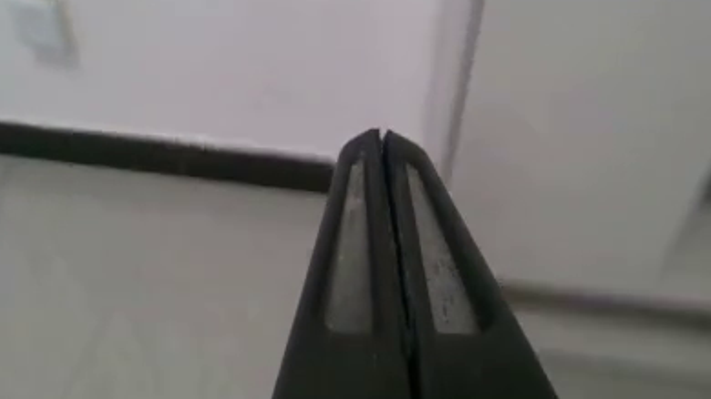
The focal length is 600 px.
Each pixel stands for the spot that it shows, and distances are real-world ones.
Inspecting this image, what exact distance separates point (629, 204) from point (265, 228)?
1.451ft

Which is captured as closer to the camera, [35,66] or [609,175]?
[609,175]

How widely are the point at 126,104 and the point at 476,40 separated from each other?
519 millimetres

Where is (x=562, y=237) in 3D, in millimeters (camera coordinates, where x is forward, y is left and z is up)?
(562, -193, -35)

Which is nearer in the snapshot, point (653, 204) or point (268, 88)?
point (653, 204)

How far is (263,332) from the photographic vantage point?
0.68 metres

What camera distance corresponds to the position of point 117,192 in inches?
31.89

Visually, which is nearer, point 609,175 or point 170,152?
point 609,175

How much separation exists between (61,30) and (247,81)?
0.23m

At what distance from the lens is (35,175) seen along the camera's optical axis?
2.701 feet

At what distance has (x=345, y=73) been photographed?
2.360 feet

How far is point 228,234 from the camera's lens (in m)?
0.77

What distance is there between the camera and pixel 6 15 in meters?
0.71

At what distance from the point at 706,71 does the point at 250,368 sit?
1.683ft

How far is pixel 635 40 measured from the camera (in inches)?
16.90

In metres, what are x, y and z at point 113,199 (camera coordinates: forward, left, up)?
(0.800, 0.332, 0.000)

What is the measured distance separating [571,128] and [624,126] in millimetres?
41

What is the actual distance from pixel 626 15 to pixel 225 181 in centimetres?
56.2

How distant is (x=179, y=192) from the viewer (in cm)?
81.5

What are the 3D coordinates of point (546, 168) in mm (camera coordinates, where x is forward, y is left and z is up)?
(511, -163, 27)

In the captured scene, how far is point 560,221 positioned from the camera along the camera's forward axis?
549 mm
